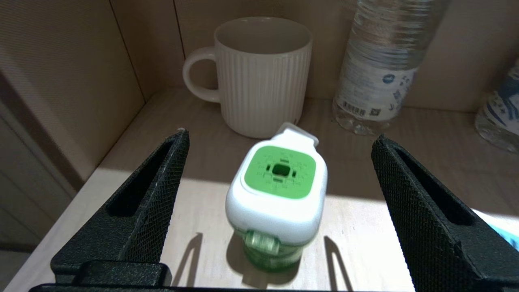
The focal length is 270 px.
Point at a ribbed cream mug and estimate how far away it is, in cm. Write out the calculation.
Pixel: (267, 37)
Edge pixels: (184, 64), (306, 84)
Apparent size = √((306 − 184)² + (84 − 64)²) = 124 px
Real size ≈ 12.0 cm
Distance = focal length × real size / apparent size = 270 × 12.0 / 124 = 26.1 cm
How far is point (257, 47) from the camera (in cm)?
27.6
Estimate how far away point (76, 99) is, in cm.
22.0
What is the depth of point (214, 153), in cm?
26.1
